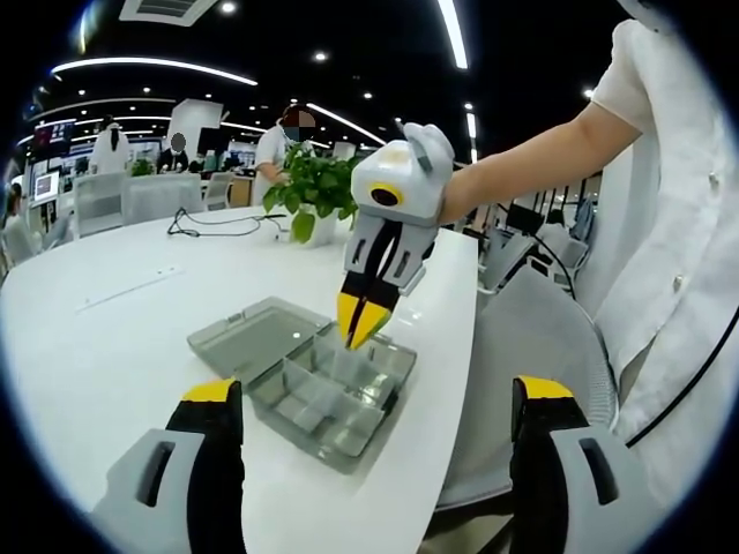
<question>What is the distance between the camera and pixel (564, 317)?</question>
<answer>9.8in</answer>
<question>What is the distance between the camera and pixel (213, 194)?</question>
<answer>89.0in</answer>
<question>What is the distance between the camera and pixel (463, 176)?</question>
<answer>9.7in</answer>
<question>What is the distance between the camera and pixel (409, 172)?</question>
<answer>6.5in</answer>
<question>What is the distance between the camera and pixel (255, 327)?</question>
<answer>11.4in</answer>
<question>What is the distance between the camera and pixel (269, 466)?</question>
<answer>5.7in</answer>
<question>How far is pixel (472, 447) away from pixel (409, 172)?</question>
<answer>10.6in</answer>
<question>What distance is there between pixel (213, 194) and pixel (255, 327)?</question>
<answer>110.5in</answer>
